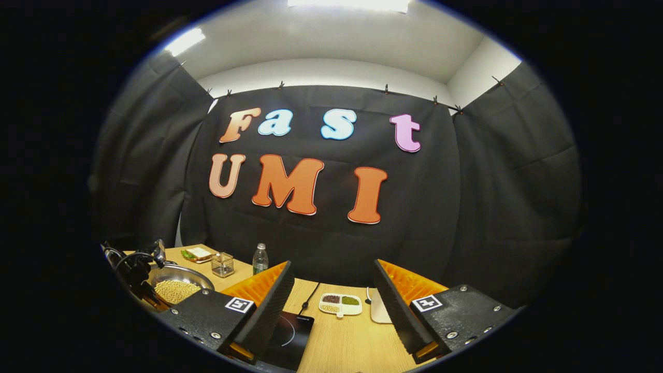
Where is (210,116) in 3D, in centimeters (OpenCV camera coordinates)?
(-84.8, -70.1, 84.7)

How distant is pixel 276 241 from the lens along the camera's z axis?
0.768 metres

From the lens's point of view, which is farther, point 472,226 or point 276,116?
point 276,116

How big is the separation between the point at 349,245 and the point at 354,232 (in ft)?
0.224

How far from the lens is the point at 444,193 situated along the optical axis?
0.677 m

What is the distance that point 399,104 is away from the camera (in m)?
0.699

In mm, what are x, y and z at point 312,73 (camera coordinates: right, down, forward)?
(-139, -1214, 1029)

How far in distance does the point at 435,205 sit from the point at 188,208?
1343mm

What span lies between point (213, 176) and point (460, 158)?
54.42 inches

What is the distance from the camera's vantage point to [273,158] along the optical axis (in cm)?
77.9

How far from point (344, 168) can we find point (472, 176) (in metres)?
0.654

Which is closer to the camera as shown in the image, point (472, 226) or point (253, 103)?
point (472, 226)

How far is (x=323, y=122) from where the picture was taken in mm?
746

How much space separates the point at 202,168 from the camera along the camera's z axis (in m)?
0.839

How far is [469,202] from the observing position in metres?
0.625

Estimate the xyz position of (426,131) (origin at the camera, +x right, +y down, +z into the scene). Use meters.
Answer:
(0.484, -0.403, 0.684)

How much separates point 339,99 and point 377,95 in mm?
212

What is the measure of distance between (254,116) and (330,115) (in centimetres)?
44.6

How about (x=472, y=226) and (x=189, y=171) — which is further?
(x=189, y=171)

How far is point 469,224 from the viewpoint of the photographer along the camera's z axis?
61.0 cm

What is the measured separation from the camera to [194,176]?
0.832 meters
